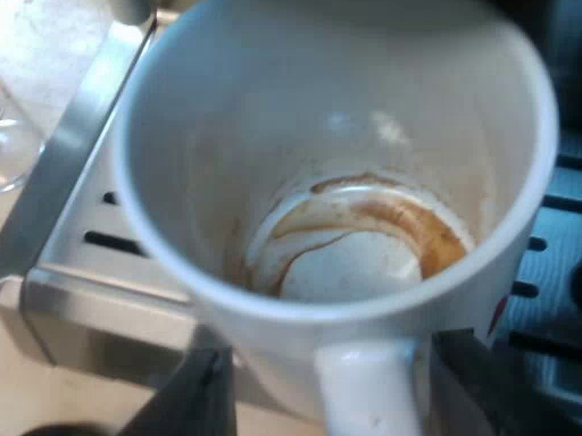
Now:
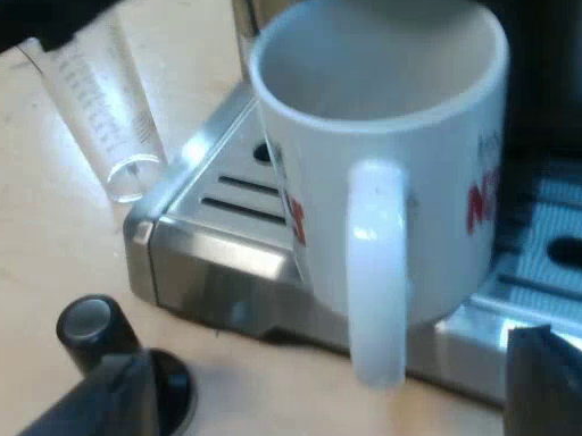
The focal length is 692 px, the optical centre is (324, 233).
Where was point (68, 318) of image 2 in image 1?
out of view
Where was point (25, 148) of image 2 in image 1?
out of view
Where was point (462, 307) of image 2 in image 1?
hidden
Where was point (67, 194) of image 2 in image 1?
out of view
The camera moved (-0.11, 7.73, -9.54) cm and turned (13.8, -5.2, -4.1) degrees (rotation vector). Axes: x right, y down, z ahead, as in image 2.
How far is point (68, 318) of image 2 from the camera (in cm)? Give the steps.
Same point in image 1: out of view, so can't triangulate
Estimated depth ~ 26.8 cm
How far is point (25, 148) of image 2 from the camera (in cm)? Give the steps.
Same point in image 1: out of view, so can't triangulate
Estimated depth ~ 46.0 cm
